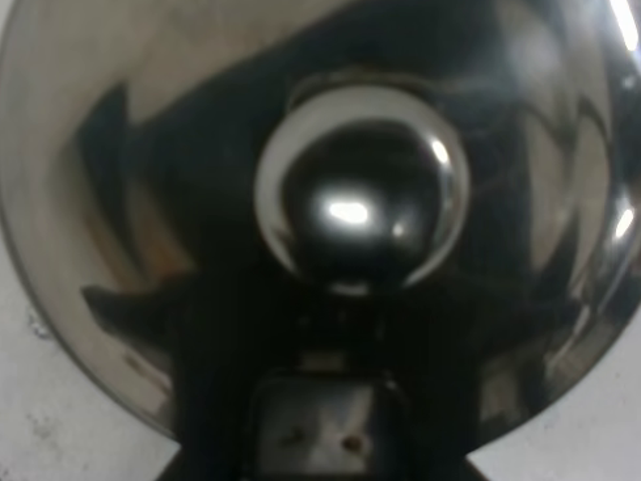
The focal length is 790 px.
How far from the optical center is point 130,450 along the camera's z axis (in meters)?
0.179

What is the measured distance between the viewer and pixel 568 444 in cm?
17.7

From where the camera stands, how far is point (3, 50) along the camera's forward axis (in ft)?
0.581

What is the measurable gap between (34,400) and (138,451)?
0.026 m

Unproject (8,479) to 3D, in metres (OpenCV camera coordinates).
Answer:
(-0.070, 0.053, 0.179)

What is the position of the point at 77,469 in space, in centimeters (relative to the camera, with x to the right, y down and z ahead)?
(-5.4, 5.1, 17.9)

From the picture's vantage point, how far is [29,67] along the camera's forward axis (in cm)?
17.4

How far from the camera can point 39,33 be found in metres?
0.173

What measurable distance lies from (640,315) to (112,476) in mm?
122

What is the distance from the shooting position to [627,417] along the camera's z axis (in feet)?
0.581

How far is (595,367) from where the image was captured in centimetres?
17.7

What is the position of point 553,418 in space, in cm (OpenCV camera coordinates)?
(5.1, 3.9, 17.7)

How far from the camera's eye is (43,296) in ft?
0.571

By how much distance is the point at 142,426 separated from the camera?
0.178m
